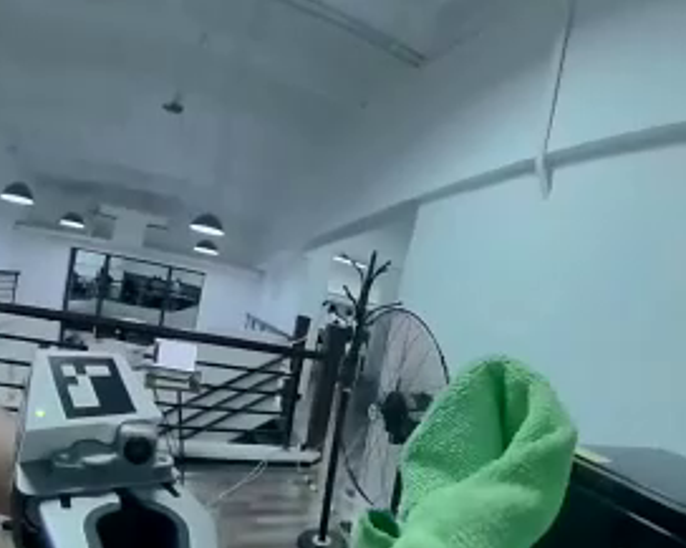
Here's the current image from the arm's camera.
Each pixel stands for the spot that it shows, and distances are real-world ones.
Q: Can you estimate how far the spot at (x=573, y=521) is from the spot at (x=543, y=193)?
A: The straight-line distance between the spot at (x=543, y=193) and the spot at (x=573, y=521) is 1.4 m.
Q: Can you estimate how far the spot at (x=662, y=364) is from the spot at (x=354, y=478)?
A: The straight-line distance between the spot at (x=354, y=478) and the spot at (x=662, y=364) is 2.0 m.
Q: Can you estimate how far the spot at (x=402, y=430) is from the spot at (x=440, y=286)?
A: The straight-line distance between the spot at (x=440, y=286) and the spot at (x=402, y=430) is 0.8 m.
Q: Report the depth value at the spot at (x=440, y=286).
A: The camera depth at the spot at (x=440, y=286) is 1.9 m.
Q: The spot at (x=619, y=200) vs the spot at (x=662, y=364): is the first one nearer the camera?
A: no
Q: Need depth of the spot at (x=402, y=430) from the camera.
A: The camera sees the spot at (x=402, y=430) at a depth of 1.3 m.
